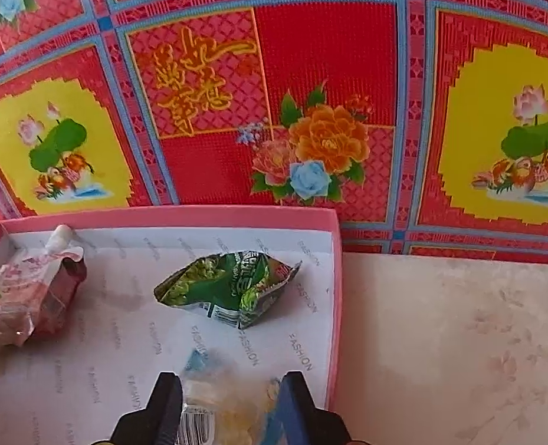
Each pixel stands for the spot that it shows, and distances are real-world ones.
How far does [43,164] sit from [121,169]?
62 mm

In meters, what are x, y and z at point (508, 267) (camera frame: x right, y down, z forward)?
(0.153, 0.021, 0.199)

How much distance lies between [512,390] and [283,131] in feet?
0.572

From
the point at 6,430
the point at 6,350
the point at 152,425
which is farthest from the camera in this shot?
the point at 6,350

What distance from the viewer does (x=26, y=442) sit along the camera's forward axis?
0.424 ft

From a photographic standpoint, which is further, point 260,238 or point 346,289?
point 260,238

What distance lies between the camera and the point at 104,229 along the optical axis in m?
0.238

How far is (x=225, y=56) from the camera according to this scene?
6.40 inches

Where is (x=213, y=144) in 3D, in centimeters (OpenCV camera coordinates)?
(-3.2, -4.3, 19.5)

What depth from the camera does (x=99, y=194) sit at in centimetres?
22.5

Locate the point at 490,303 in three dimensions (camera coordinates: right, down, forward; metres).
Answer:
(0.126, 0.040, 0.178)

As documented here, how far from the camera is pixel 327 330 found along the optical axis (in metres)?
0.174

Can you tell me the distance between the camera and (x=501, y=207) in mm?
189

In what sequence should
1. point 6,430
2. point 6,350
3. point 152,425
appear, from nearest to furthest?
1. point 152,425
2. point 6,430
3. point 6,350

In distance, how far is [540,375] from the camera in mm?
136

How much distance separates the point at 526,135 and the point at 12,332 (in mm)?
310

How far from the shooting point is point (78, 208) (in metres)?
0.234

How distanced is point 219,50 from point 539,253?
9.24 inches

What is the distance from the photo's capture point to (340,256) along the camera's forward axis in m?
0.178

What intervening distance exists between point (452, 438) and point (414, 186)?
131 millimetres

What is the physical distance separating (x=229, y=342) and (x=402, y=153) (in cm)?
13.3

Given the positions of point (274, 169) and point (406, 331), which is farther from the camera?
point (274, 169)

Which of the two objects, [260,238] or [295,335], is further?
[260,238]
